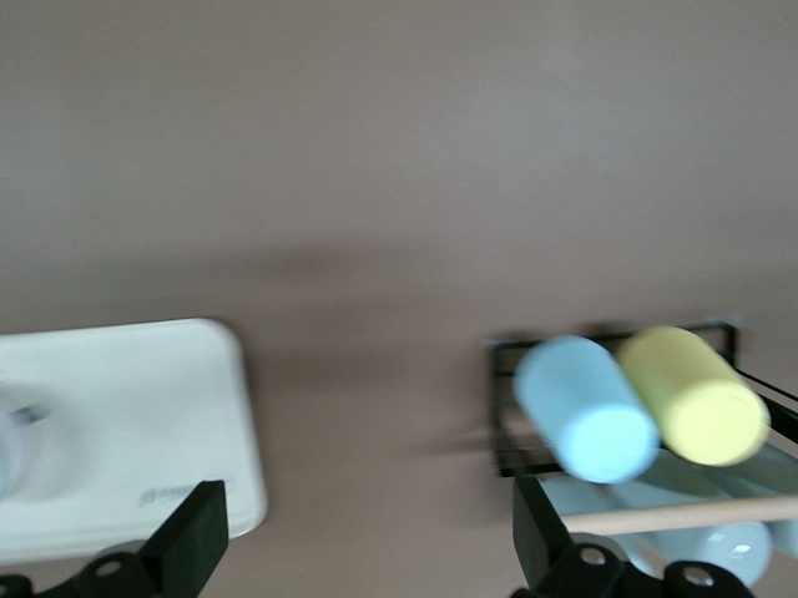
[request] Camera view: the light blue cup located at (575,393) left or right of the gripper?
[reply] right
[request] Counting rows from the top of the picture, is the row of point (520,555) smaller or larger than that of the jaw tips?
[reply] larger
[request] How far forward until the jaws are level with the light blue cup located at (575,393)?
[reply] 153 mm
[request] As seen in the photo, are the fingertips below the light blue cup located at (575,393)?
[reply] yes
